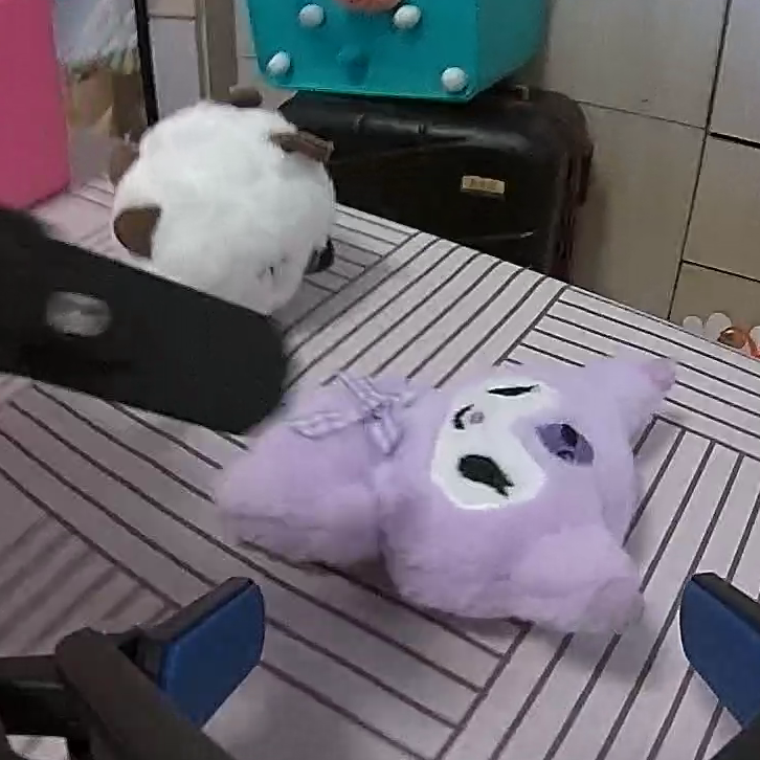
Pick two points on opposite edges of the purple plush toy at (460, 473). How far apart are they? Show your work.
True size ≈ 9.3 cm
Edges: (251, 445), (637, 498)
Apparent size = √((637 - 251)² + (498 - 445)²) = 390 px
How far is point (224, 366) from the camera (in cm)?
10.9
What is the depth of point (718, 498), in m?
0.22
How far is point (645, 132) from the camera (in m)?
0.94
